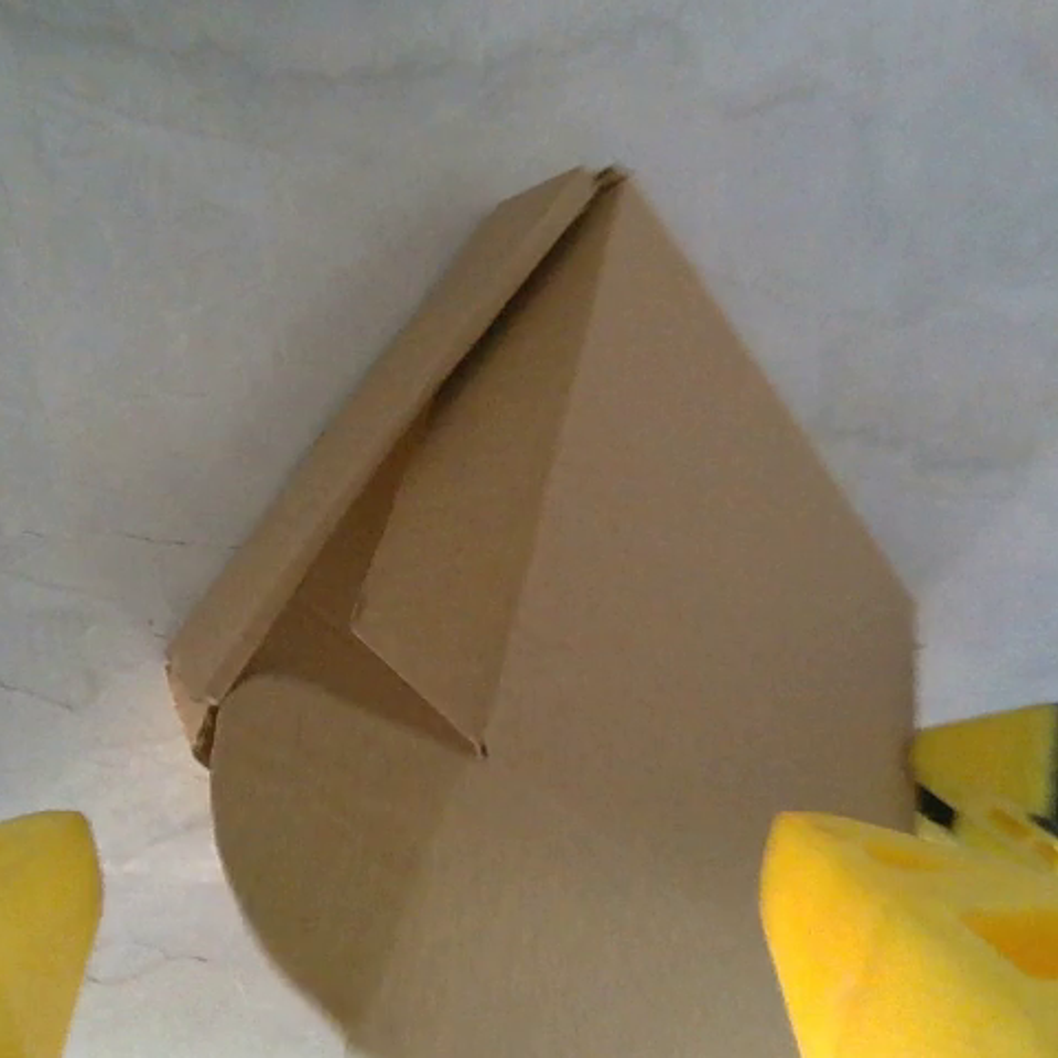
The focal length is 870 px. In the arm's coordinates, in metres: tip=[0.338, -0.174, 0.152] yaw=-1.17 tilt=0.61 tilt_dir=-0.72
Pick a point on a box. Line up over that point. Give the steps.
Box: at (560, 618)
Where the gripper would land: (128, 593)
Error right in the picture ≈ 0.054 m
Error up in the picture ≈ 0.007 m (as if seen from straight overhead; perspective puts the point's pixel below the landing spot)
Picture right, in the arm's axes = (cos(yaw), sin(yaw)) = (cos(-1.17), sin(-1.17)) = (0.390, -0.921)
Picture up, in the arm's axes = (-sin(yaw), cos(yaw)) = (0.921, 0.390)
Move = error right × picture right + error up × picture up = 0.054 × (0.390, -0.921) + 0.007 × (0.921, 0.390) = (0.028, -0.047) m
New position = tip + move = (0.338, -0.174) + (0.028, -0.047) = (0.366, -0.221) m
Distance to move = √(0.028² + (-0.047)²) = 0.055 m
Lined up before moving (within 0.02 m)? 0.055 ≥ 0.02, so no
